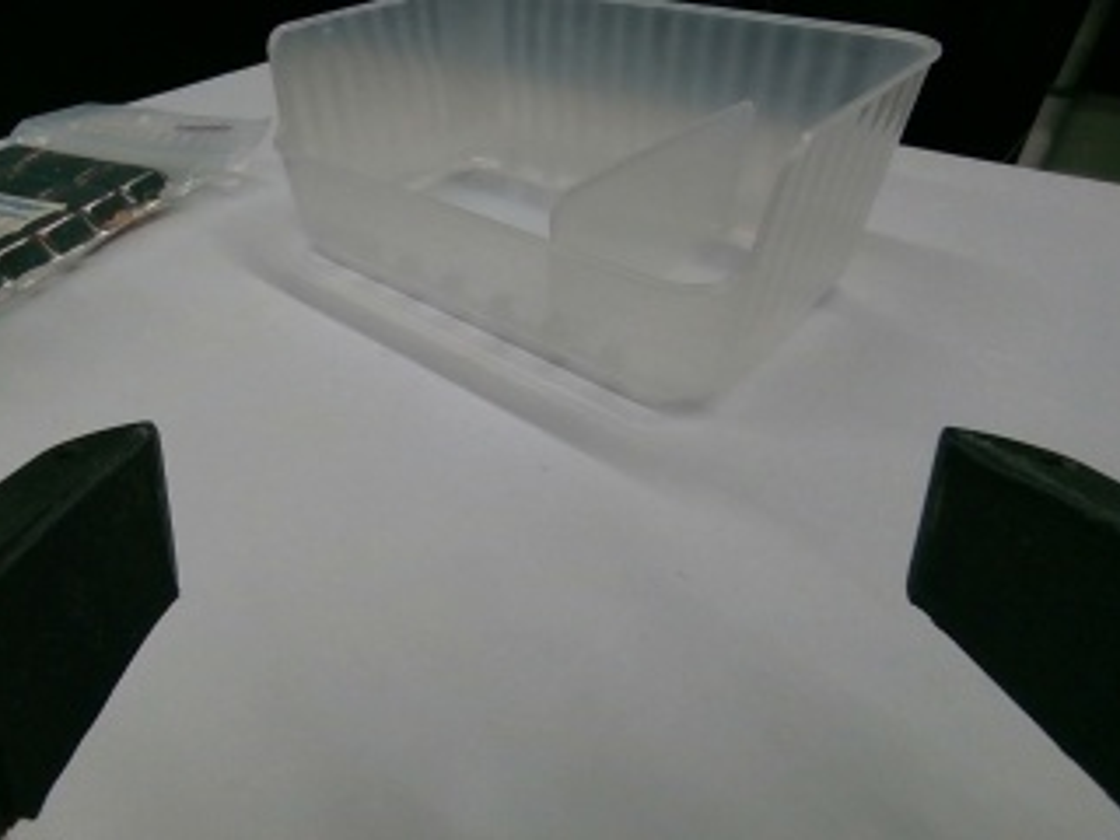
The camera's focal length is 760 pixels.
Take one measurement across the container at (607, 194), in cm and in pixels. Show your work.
Actual size ≈ 23.3 cm
Opposite edges: (282, 159), (863, 229)
Apparent size = sqrt((863 - 282)^2 + (229 - 159)^2) = 585 px
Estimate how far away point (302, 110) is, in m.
0.339
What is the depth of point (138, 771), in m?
0.168
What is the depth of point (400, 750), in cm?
16.9
